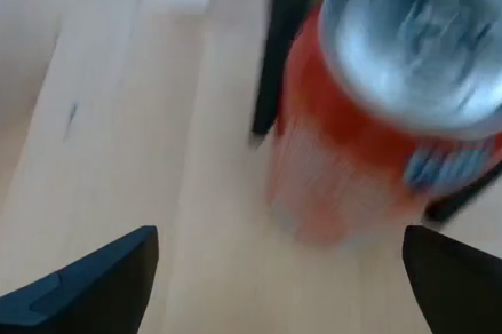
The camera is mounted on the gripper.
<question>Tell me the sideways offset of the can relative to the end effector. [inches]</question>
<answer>Close to 1.4 inches right.</answer>
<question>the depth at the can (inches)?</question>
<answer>Somewhere near 3.5 inches.</answer>
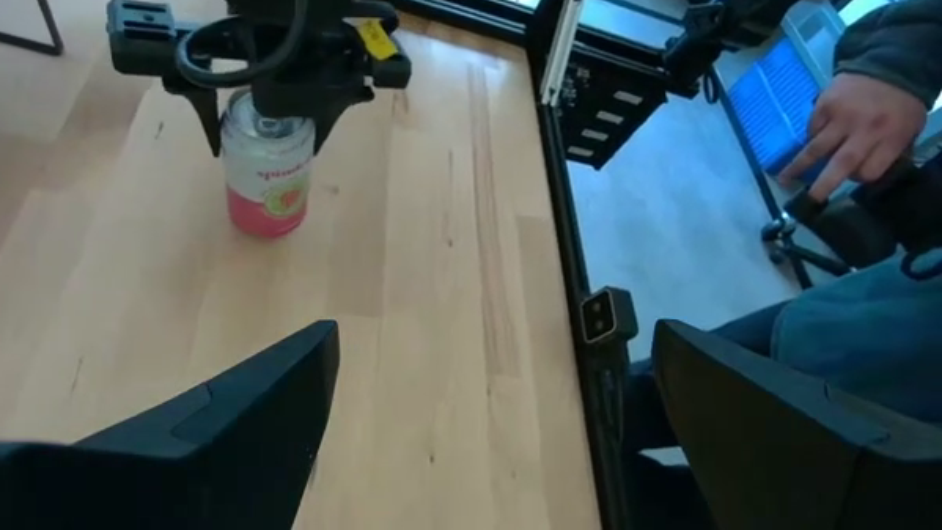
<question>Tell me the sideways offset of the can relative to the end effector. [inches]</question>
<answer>Close to 5.1 inches left.</answer>
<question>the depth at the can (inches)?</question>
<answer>Somewhere near 13.7 inches.</answer>
